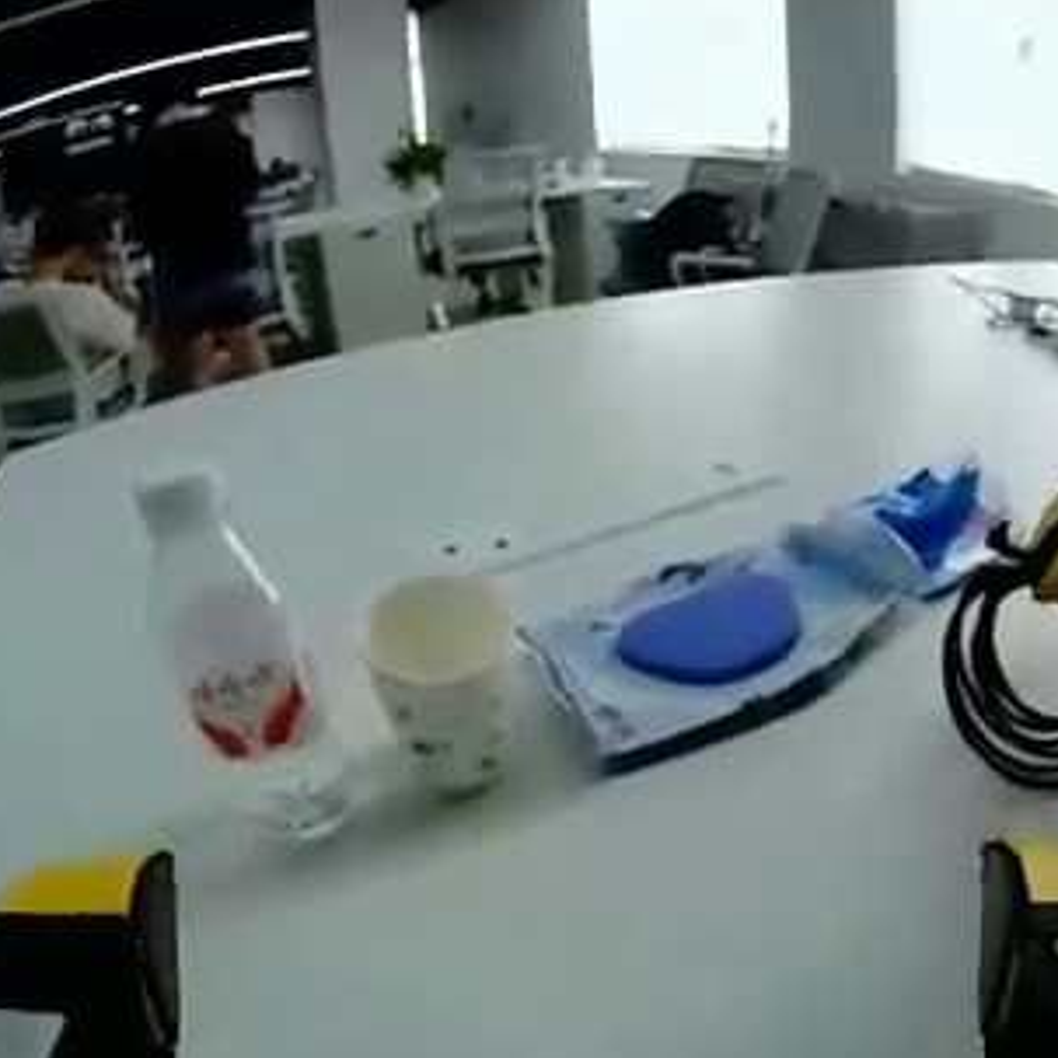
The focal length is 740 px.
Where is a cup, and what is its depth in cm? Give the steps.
Position in the image: (438, 633)
Edges: (438, 577), (438, 790)
Size in pixels = 790 − 577 = 213 px
Actual size ≈ 9.6 cm
Distance from the camera = focal length × actual size / size in pixels = 740 × 9.6 / 213 = 33.4 cm
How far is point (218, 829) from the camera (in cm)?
30.9
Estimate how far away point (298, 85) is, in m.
5.003
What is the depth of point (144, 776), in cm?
33.6
